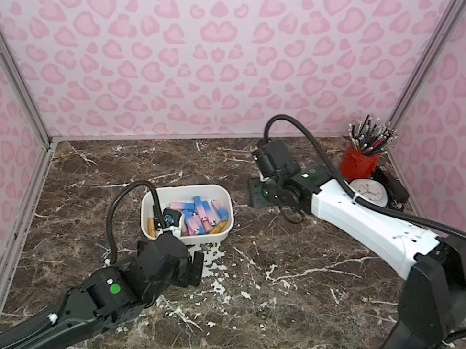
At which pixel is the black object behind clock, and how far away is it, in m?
(396, 192), 1.031 m
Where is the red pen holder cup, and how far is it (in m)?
(354, 165), 1.055 m
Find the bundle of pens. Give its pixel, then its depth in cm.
(369, 136), 104.7 cm
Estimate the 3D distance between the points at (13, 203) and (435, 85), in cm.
130.2
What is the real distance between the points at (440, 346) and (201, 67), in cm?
85.8
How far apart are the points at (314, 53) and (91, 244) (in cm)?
83.6
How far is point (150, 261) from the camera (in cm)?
56.2
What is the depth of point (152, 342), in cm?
82.4
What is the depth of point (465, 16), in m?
0.913
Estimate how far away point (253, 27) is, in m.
0.993
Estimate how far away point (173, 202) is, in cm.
105.4
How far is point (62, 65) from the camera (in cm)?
106.1
